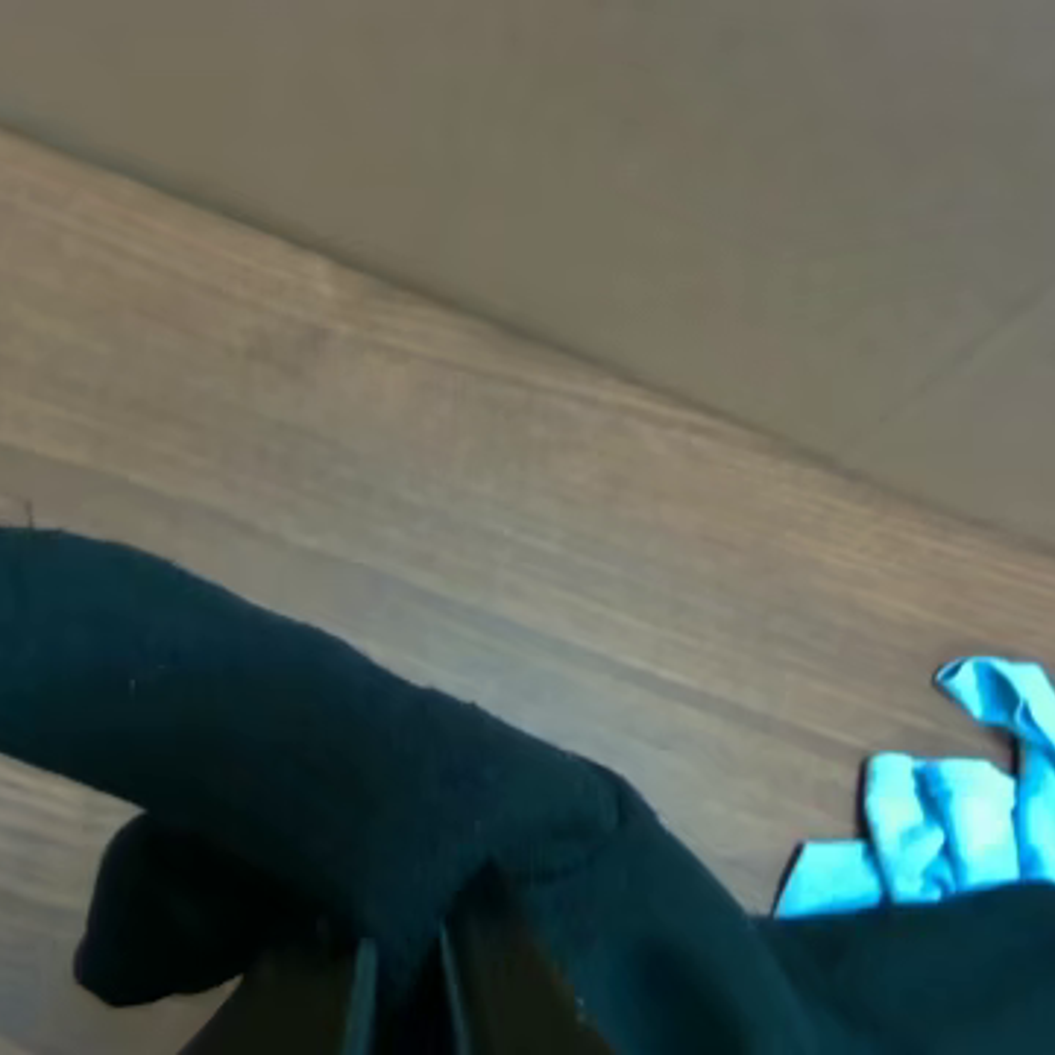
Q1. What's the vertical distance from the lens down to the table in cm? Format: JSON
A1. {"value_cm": 37.2}

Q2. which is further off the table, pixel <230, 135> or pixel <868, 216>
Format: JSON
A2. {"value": "pixel <868, 216>"}

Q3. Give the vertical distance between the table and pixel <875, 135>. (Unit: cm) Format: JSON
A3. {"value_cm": 17.6}

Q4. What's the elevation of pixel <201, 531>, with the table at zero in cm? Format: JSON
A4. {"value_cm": 0.0}

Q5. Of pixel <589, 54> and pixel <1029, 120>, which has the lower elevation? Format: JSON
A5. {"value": "pixel <589, 54>"}

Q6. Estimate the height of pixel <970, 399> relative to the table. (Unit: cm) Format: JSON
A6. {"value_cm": 7.7}

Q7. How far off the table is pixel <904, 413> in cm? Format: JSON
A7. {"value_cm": 5.3}

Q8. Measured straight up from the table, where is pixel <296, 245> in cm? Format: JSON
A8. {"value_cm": 0.0}

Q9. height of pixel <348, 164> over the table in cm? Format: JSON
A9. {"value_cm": 6.1}

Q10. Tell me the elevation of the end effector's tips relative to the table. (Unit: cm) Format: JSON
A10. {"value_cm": 27.5}

